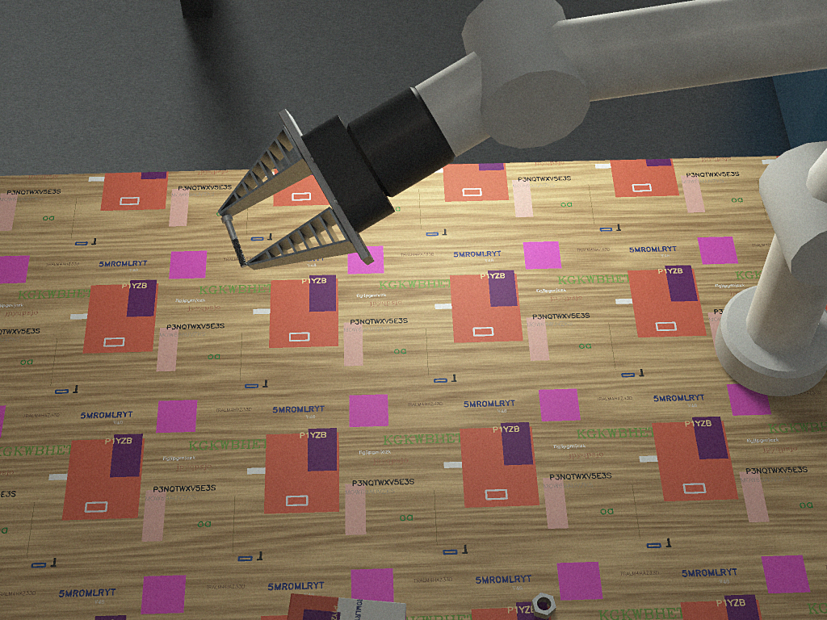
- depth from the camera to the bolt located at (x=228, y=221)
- Looks like 95.3 centimetres.
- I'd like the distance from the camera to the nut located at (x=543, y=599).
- I'd estimate 103.8 centimetres.
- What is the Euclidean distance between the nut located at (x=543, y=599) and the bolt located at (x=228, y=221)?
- Around 36.6 centimetres.
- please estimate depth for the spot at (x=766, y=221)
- Depth: 125.9 centimetres.
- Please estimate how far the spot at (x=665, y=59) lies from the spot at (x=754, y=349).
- It comes to 32.9 centimetres.
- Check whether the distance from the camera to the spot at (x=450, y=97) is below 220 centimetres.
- Yep
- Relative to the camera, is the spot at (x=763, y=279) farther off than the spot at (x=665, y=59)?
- Yep
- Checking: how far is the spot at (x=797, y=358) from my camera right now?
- 113.0 centimetres or so.
